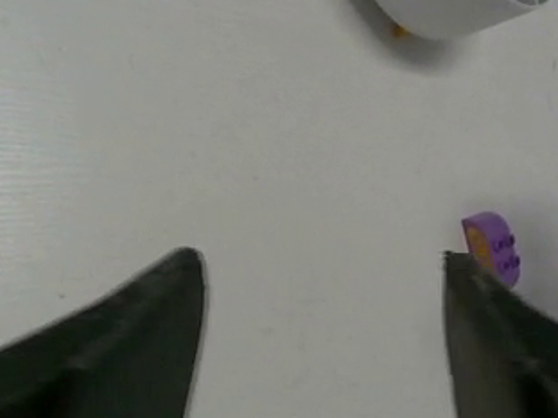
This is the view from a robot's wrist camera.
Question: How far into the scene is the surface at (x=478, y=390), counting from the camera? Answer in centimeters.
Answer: 11cm

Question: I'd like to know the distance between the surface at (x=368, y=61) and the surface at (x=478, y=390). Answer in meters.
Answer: 0.38m

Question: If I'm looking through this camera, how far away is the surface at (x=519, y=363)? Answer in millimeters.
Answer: 84mm

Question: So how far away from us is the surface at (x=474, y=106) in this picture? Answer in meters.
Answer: 0.54m

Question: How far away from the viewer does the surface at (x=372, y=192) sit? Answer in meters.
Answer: 0.45m

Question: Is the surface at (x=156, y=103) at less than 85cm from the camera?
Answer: yep

